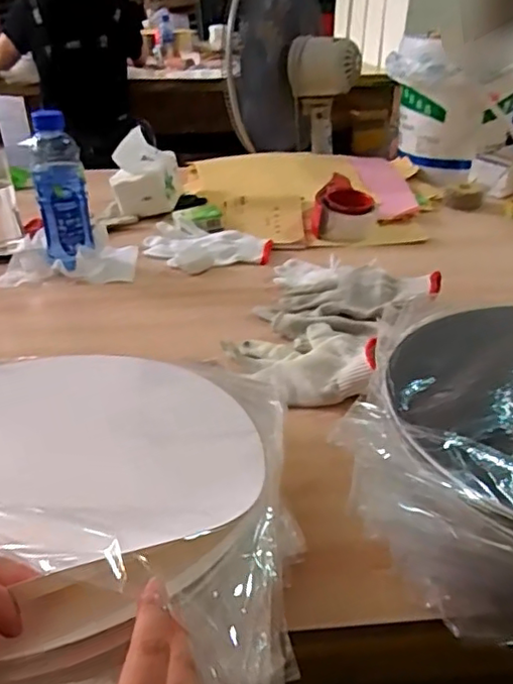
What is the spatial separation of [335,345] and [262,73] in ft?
3.737

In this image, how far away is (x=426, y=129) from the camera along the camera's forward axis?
1.249 m

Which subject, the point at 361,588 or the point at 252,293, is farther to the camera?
the point at 252,293

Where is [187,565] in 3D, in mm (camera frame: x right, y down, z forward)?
(-38, 124, 325)

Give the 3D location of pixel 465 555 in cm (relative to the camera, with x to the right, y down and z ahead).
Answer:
(12.2, 12.4, 34.2)

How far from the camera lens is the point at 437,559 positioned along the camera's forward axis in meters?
0.350

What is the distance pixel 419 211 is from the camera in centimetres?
108.7

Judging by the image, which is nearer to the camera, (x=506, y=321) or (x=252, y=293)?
(x=506, y=321)

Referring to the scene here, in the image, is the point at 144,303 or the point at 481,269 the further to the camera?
the point at 481,269

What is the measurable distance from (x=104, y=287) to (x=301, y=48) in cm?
89.5

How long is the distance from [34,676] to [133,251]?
0.732 meters

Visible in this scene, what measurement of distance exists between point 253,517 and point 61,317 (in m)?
0.490

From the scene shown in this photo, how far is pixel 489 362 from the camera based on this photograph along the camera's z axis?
460 mm

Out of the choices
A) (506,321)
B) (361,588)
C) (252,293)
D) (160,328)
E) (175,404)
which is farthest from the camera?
(252,293)

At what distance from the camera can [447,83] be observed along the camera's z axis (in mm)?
1186

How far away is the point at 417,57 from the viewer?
3.957ft

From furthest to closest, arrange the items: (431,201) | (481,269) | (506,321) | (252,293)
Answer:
(431,201)
(481,269)
(252,293)
(506,321)

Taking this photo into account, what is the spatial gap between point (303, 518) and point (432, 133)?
100.3cm

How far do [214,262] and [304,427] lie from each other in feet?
1.325

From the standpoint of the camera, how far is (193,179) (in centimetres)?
132.6

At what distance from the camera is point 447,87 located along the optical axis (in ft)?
3.906

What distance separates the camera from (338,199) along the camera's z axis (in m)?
0.999

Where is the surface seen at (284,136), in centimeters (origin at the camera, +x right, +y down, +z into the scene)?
(7.4, -52.8, 162.2)
